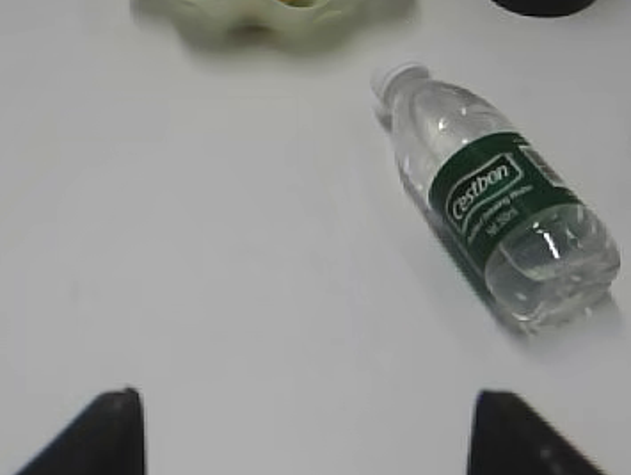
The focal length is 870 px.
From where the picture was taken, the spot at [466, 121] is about 44.8 cm away.
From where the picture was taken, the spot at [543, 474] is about 9.5 cm away.
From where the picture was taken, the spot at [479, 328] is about 42.5 cm away.
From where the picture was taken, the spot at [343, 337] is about 42.3 cm away.
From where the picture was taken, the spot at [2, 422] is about 39.7 cm away.
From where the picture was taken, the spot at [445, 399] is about 40.0 cm away.
